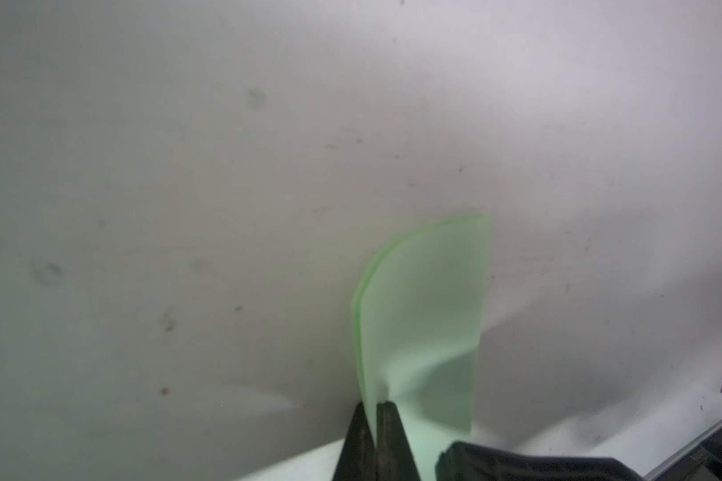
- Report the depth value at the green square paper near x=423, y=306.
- 0.09 m
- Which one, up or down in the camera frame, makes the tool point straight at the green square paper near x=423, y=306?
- up
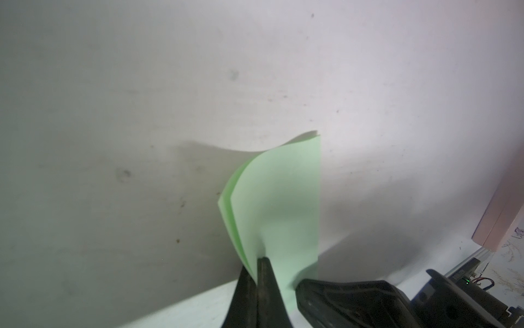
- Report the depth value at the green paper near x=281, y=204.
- 0.09 m
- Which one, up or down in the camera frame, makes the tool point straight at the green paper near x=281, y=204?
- up
